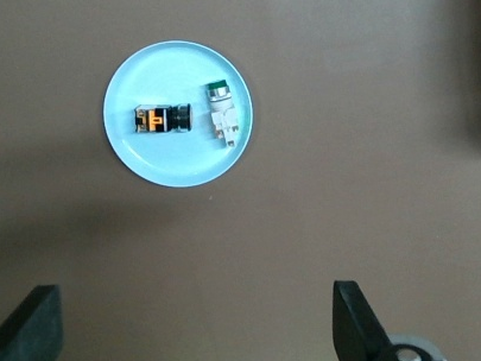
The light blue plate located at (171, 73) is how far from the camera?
575 millimetres.
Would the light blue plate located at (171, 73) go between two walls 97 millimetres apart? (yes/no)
No.
